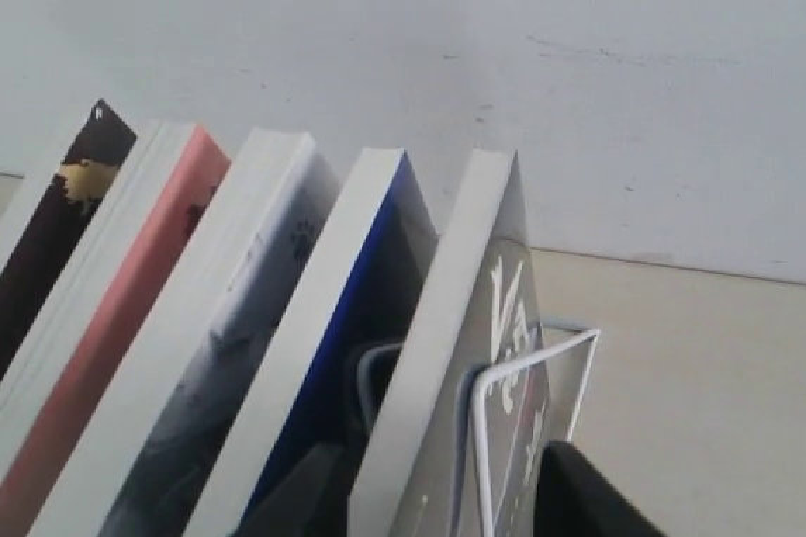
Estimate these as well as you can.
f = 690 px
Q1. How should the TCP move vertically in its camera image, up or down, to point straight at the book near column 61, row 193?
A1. up

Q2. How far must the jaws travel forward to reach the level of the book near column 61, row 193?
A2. 0.123 meters

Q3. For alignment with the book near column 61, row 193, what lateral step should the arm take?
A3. 0.122 meters left

